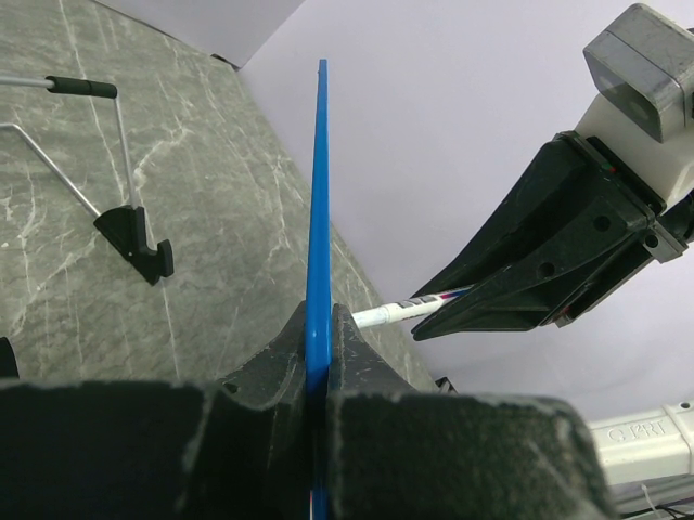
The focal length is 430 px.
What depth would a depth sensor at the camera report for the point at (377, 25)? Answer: 72.2 cm.
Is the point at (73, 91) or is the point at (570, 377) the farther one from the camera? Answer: The point at (570, 377).
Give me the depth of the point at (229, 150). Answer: 60.8 cm.
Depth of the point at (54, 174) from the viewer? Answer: 35.1 cm.
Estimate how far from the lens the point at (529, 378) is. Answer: 71.5 cm.
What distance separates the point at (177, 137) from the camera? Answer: 52.3 cm.
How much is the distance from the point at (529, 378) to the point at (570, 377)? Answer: 6.3 cm.
